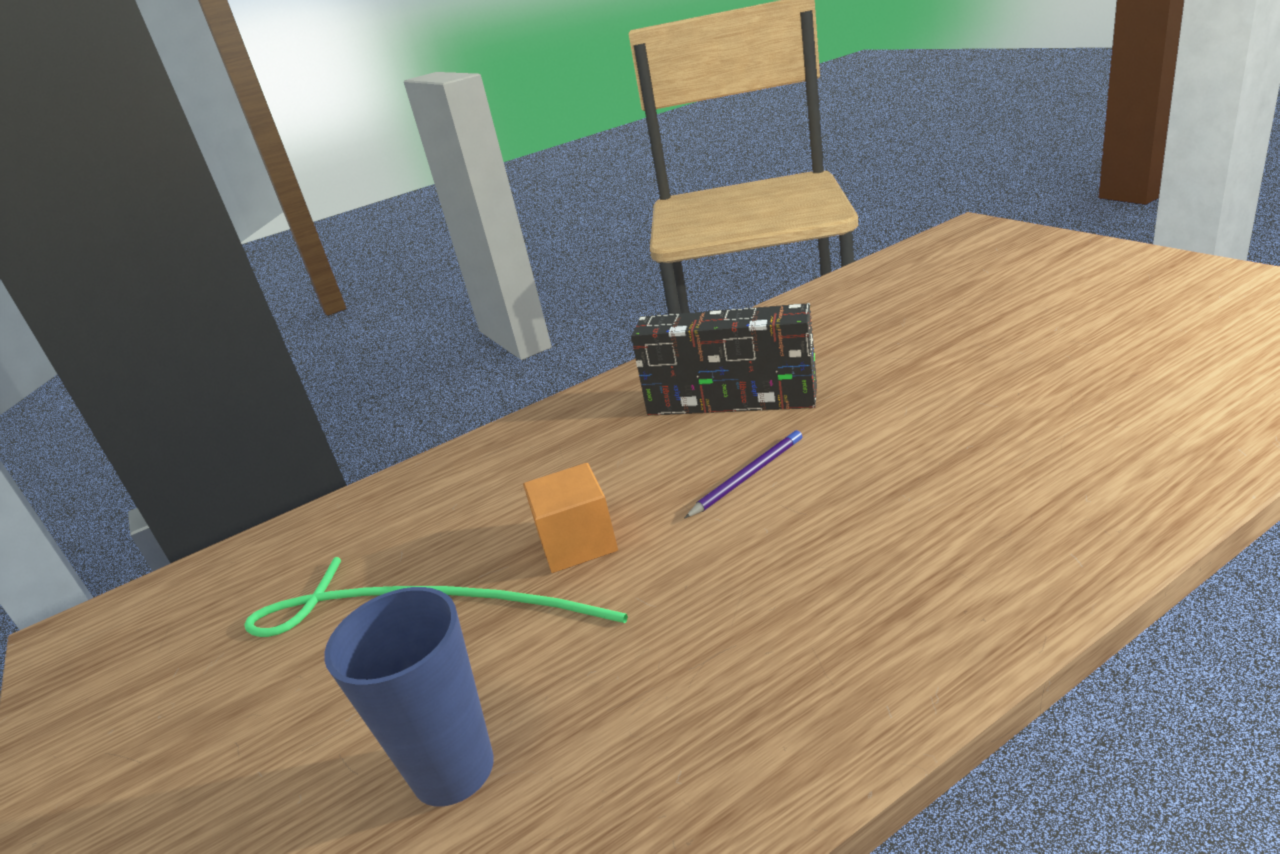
Question: From the camera, how far is the box @ (727, 360)? Measure in inches. Leave out the unit.
Answer: 30.1

Question: Would the block @ (571, 517) be more than 54 in from the camera in this shot? Answer yes or no.
Answer: no

Question: I want to know how far the surface at (805, 252) is from the camera. Measure in inches. Leave out the unit.
Answer: 113.8

Question: Please tell me the depth of the cup @ (418, 698) as seen from the camera. Measure in inches. Leave out the unit.
Answer: 16.6

